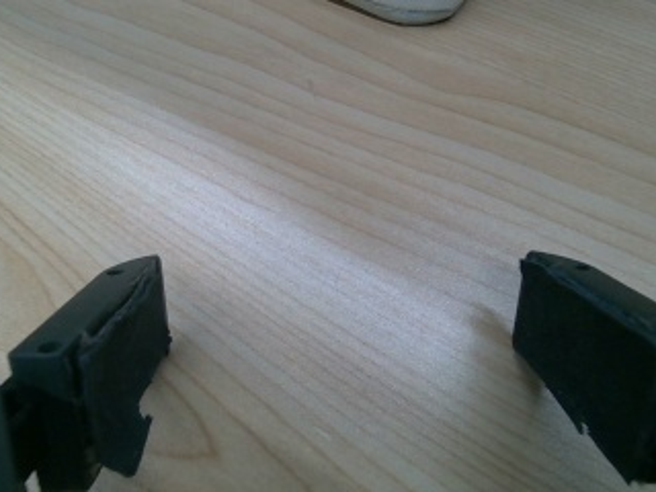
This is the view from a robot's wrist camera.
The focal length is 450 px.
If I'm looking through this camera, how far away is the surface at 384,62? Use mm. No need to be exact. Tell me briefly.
Around 150 mm.

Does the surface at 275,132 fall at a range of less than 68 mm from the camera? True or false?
False.

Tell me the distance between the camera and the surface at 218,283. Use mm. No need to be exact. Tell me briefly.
110 mm or so.

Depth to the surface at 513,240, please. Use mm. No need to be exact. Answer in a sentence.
I'd estimate 119 mm.

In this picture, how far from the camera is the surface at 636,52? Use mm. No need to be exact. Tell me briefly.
157 mm, roughly.

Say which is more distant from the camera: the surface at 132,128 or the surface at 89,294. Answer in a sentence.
The surface at 132,128 sits farther back.

